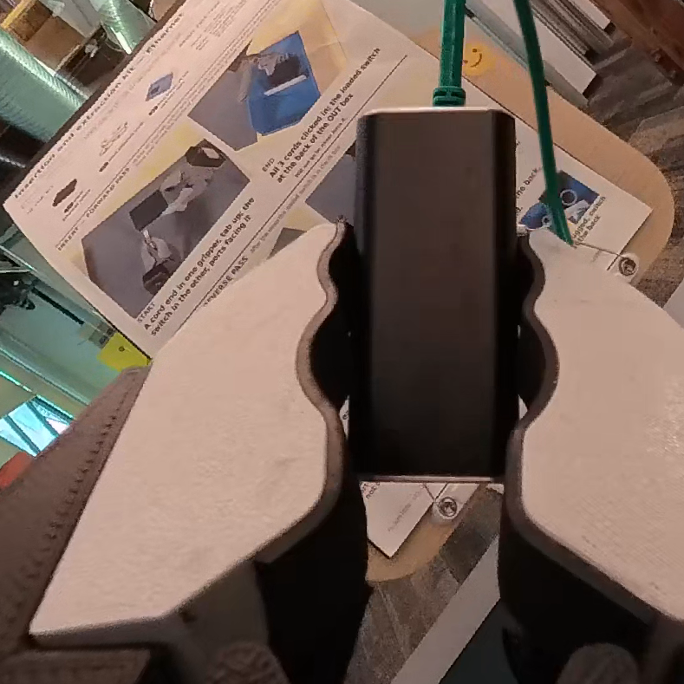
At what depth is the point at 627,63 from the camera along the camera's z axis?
12.680ft

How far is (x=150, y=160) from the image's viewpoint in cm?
52.0

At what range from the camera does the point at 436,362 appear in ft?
0.365

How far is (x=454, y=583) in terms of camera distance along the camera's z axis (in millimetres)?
2091

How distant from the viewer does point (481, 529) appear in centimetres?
218.0

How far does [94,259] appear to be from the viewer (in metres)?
0.516

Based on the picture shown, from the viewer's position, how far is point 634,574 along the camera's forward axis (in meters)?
0.066
